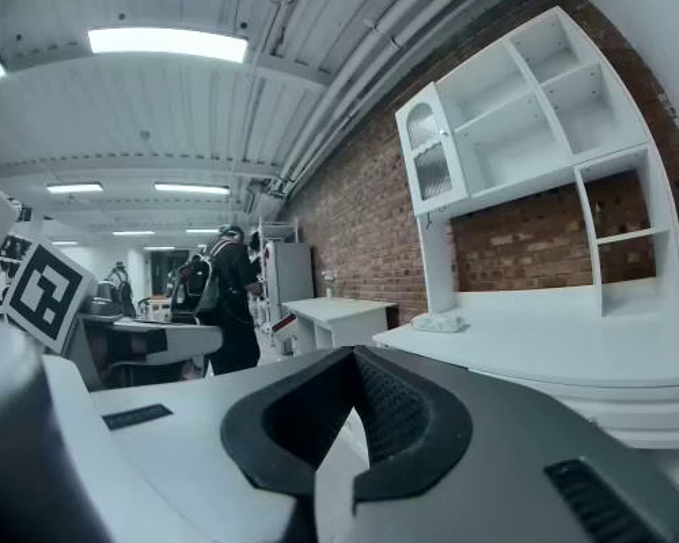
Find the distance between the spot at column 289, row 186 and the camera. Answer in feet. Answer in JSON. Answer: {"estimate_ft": 9.4}
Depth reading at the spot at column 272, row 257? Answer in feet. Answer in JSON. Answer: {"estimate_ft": 8.3}
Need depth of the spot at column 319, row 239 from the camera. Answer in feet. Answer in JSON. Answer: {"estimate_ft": 8.4}
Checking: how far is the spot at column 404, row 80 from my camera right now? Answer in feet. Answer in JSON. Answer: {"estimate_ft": 3.8}
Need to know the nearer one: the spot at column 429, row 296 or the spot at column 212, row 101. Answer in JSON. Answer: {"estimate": "spot at column 429, row 296"}
